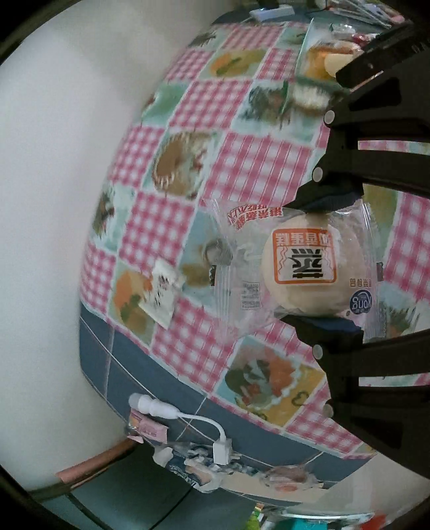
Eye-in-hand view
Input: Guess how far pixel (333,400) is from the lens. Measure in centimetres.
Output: Close to 6.4 cm.
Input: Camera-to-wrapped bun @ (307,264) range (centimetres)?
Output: 8.3 cm, roughly.
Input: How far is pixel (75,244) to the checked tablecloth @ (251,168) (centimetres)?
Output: About 38.3 cm, straight-line.
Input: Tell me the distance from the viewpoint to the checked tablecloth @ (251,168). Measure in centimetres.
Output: Looks like 24.0 cm.
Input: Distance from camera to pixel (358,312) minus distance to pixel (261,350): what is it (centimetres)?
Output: Approximately -15.7 cm.
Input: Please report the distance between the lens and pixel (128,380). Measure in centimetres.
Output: Maybe 34.3 cm.
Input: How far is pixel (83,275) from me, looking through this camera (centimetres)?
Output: About 35.8 cm.
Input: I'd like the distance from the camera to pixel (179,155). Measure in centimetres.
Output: The depth is 28.2 cm.
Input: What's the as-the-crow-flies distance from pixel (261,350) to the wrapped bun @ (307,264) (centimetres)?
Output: Around 18.6 cm, point to point.
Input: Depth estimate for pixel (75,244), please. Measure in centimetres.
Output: 34.8 cm.
